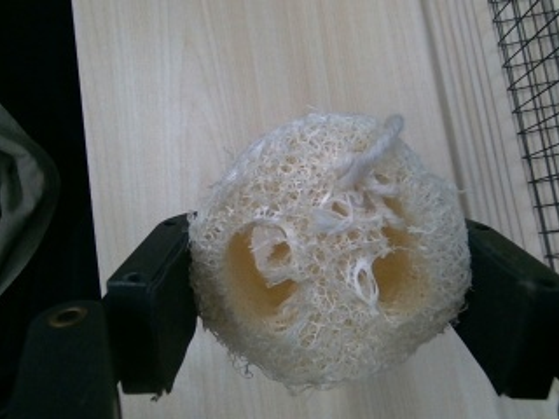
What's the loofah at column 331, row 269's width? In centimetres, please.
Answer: Roughly 5.3 cm
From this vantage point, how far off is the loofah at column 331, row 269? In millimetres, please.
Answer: Roughly 69 mm
